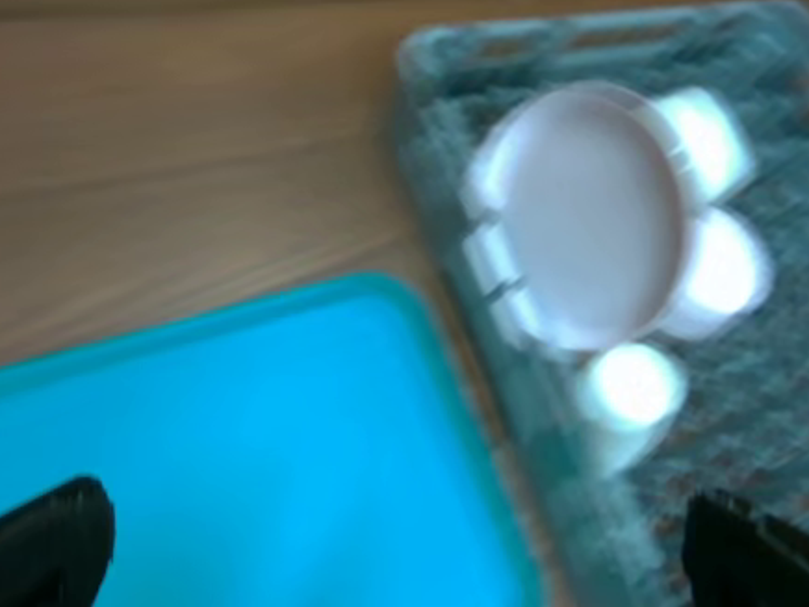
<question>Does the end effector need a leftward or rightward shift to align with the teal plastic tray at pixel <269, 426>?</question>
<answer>left</answer>
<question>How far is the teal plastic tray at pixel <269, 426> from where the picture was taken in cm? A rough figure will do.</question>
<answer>43</answer>
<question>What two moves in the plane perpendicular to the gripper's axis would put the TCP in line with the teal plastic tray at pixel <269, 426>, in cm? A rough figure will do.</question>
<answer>9 left / 20 down</answer>
